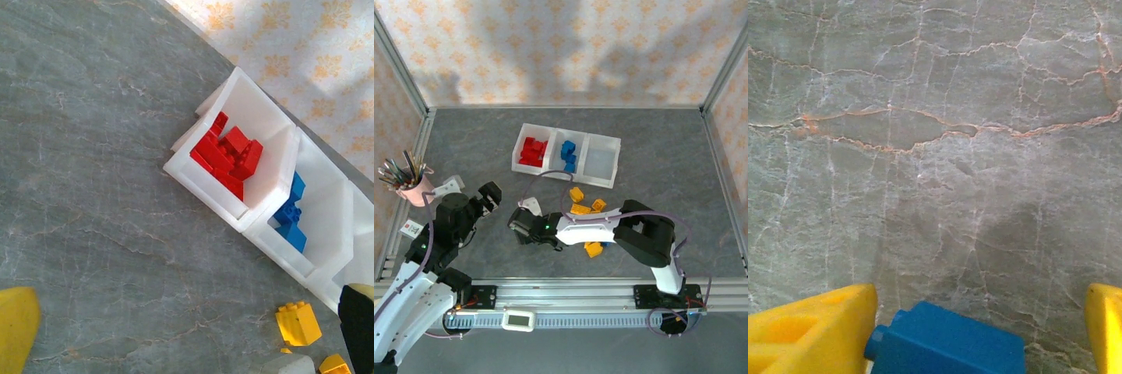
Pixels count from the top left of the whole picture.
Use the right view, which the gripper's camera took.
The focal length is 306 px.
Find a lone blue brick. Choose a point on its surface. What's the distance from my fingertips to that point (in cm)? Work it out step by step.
Where the fingertips would meet: pixel (982, 299), depth ≈ 9.3 cm
Lone blue brick: pixel (947, 342), depth ≈ 8.0 cm
Forward = object depth − fingertip depth = 8.0 − 9.3 = -1.3 cm
Right of the fingertips ≈ -0.9 cm
Down from the fingertips ≈ 0.7 cm
Total distance = √(forward² + right² + down²) = √((-1.3)² + (-0.9)² + 0.7²) = 1.7 cm
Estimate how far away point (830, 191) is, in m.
0.119
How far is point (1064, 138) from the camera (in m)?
0.112
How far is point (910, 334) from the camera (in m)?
0.078
